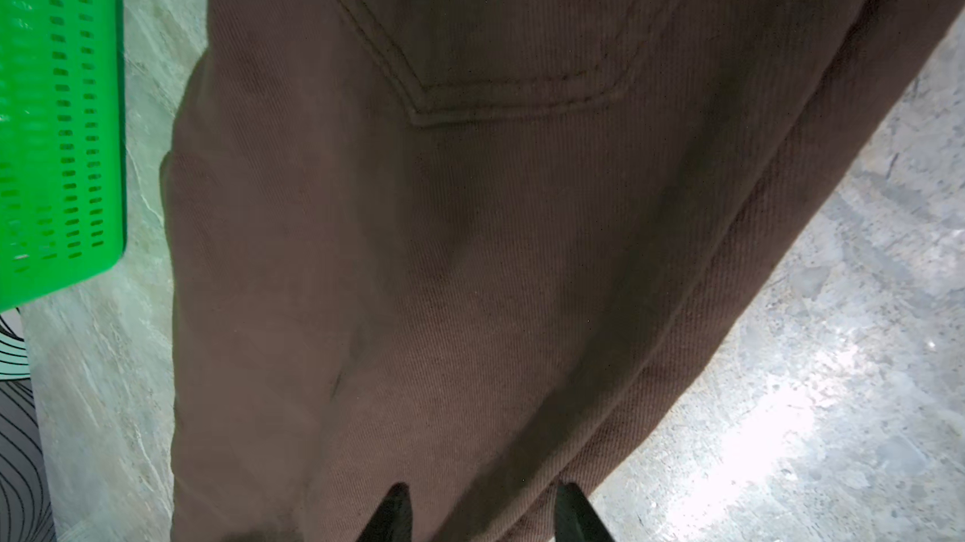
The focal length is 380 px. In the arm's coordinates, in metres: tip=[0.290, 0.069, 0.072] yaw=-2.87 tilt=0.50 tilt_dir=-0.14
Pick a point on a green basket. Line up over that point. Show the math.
Green basket: at (58, 161)
Where the gripper would land: (546, 388)
Gap right in the image ≈ -0.266 m
Gap up in the image ≈ 0.078 m
Image right, in the arm's axes = (cos(yaw), sin(yaw)) = (cos(-2.87), sin(-2.87)) = (-0.963, -0.268)
Image up, in the arm's axes = (-sin(yaw), cos(yaw)) = (0.268, -0.963)
Move = gap right × image right + gap up × image up = -0.266 × (-0.963, -0.268) + 0.078 × (0.268, -0.963) = (0.277, -0.004) m
New position = tip + move = (0.290, 0.069) + (0.277, -0.004) = (0.567, 0.065) m
Distance to move = √(0.277² + (-0.004)²) = 0.277 m
Lined up to begin with (within 0.02 m)? 0.277 ≥ 0.02, so no
